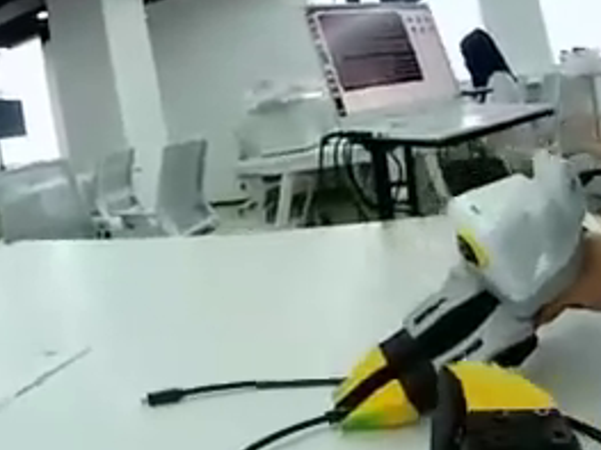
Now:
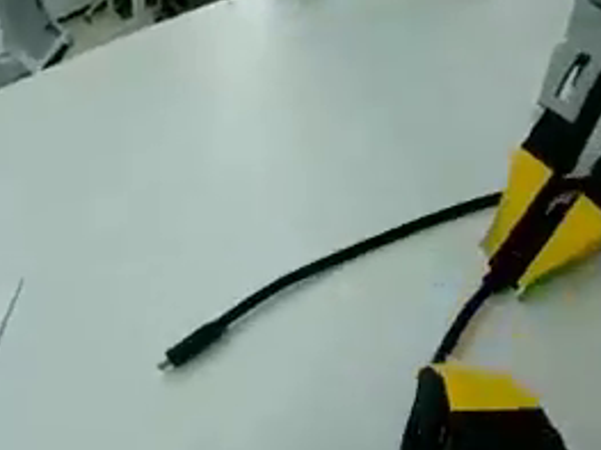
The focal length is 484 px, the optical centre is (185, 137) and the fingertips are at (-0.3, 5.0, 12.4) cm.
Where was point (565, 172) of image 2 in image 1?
[395, 366]
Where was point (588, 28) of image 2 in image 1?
[456, 282]
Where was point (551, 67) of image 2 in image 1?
[423, 303]
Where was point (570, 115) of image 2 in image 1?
[415, 334]
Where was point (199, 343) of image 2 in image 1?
[167, 398]
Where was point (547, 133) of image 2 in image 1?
[396, 342]
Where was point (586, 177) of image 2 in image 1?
[407, 372]
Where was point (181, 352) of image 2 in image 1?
[155, 399]
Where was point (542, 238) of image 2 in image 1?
[364, 401]
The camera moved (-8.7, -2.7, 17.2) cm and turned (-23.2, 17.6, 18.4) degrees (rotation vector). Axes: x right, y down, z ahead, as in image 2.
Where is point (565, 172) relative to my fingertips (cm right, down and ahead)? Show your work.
Match in image 1: (395, 366)
Lens distortion: too large to triangulate
Depth by eye: about 15.6 cm
Right of the camera: about 16.0 cm
Down from the camera: about 1.5 cm
From the fingertips = (right, down, depth) - fingertips = (16.0, 1.5, 15.6) - (-0.3, 5.0, 12.4) = (16.3, -3.5, 3.2) cm
Is that point where the fingertips would close? no
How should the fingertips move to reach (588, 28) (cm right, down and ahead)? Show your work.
Match in image 1: (456, 282)
Lens distortion: too large to triangulate
Depth by eye: about 15.5 cm
Right of the camera: about 18.0 cm
Down from the camera: about -4.8 cm
From the fingertips = (right, down, depth) - fingertips = (18.0, -4.8, 15.5) - (-0.3, 5.0, 12.4) = (18.3, -9.8, 3.1) cm
Is that point where the fingertips would close? no
